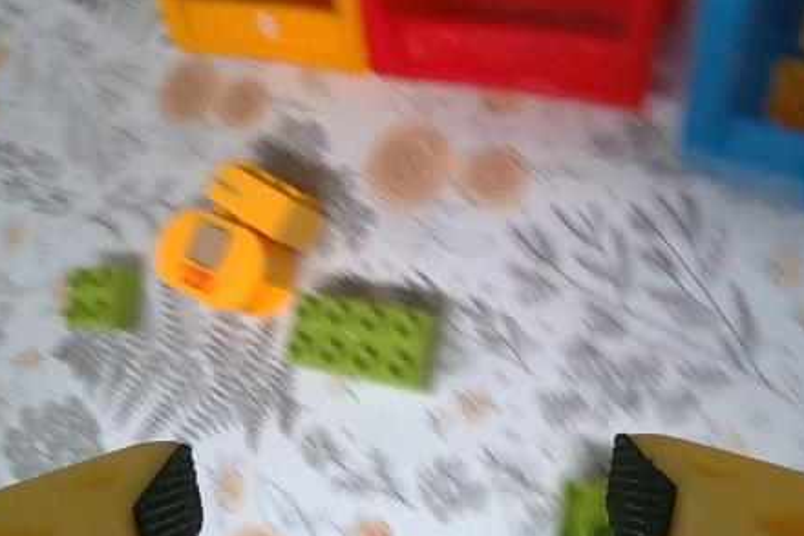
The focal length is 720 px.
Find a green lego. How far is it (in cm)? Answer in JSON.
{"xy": [366, 335], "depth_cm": 29.7}
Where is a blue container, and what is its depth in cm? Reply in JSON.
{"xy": [755, 127], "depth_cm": 22.2}
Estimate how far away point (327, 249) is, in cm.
33.9
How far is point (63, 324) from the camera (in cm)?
39.2
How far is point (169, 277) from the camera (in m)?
0.332
